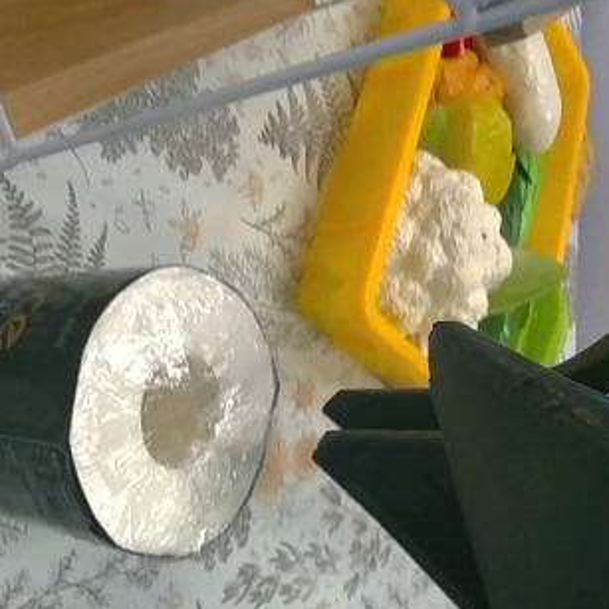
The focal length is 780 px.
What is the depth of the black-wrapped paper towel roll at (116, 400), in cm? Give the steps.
True size ≈ 8.6 cm
Opposite edges: (104, 540), (129, 269)
Apparent size = sqrt((129 - 104)^2 + (540 - 269)^2) = 272 px
Depth = focal length * true size / apparent size = 780 * 8.6 / 272 = 24.7 cm
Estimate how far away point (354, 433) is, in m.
0.256
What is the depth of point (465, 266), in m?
0.466
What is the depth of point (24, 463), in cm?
25.5
